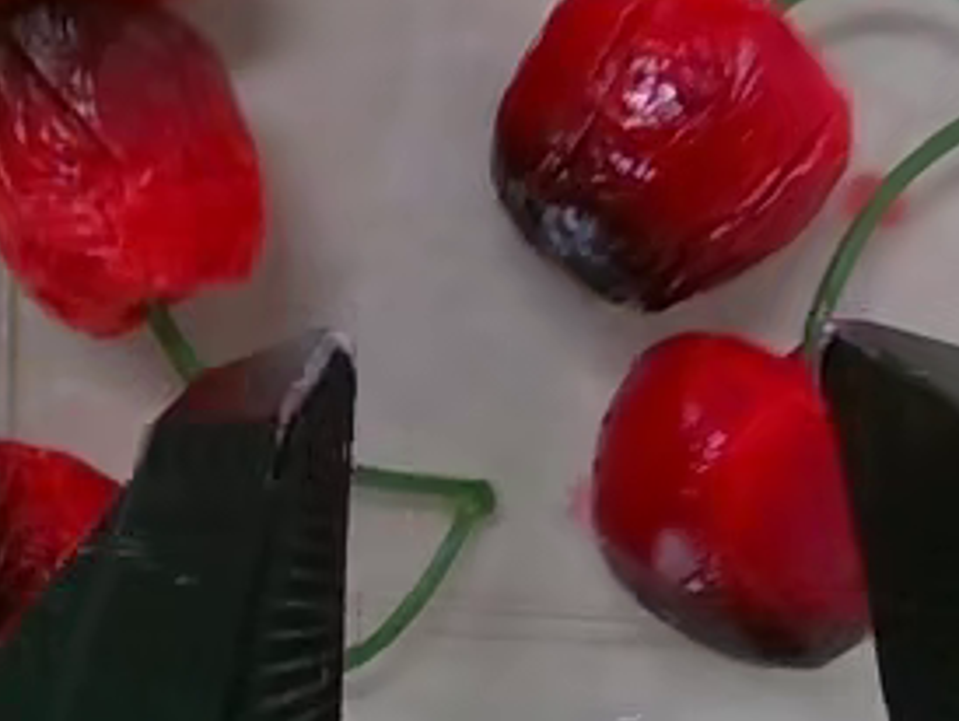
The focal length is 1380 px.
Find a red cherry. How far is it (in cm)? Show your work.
Location: (722, 502)
Opposite edges: (687, 338), (751, 661)
Size in pixels = sqrt((751 - 687)**2 + (661 - 338)**2) = 329 px
Actual size ~ 3.2 cm
Depth = focal length * actual size / size in pixels = 1380 * 3.2 / 329 = 13.4 cm
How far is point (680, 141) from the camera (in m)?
0.127
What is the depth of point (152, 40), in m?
0.127
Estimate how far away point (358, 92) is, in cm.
13.4
